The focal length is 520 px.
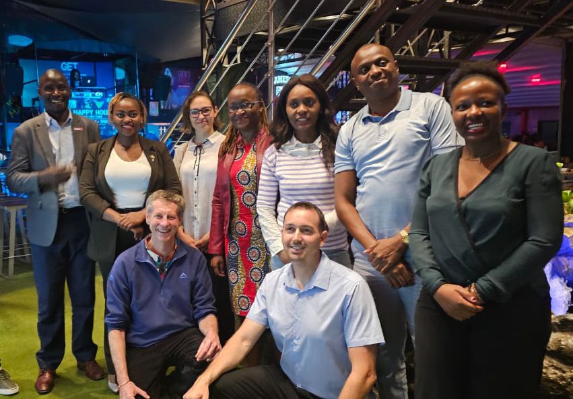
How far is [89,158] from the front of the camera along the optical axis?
2.75m

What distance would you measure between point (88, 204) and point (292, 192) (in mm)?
1138

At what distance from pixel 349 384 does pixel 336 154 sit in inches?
33.8

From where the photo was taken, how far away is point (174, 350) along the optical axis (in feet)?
7.64

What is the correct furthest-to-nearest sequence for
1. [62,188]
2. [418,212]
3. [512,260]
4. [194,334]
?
[62,188] → [194,334] → [418,212] → [512,260]

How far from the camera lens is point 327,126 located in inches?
88.7

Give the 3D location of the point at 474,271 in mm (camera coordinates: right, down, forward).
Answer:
(530, 203, 1467)

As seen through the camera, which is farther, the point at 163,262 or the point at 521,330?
the point at 163,262

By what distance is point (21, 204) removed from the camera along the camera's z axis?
5188 millimetres

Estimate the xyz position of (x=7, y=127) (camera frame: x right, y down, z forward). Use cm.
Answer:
(-401, -104, 748)

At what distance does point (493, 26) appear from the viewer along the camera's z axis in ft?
12.4

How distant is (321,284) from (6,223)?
223 inches

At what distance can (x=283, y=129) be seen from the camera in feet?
7.57

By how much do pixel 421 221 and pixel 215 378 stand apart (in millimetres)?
974

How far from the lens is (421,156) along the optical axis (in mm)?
1860

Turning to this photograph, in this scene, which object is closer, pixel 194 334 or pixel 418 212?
pixel 418 212

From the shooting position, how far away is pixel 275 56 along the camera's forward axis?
152 inches

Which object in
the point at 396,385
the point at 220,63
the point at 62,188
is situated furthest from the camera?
the point at 220,63

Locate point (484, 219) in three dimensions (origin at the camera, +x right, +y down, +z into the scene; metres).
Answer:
(0.54, 0.05, 1.41)

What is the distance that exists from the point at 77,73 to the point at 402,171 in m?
7.51

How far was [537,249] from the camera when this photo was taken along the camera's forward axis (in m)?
1.38

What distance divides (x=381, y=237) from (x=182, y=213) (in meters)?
1.02

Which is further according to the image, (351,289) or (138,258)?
(138,258)
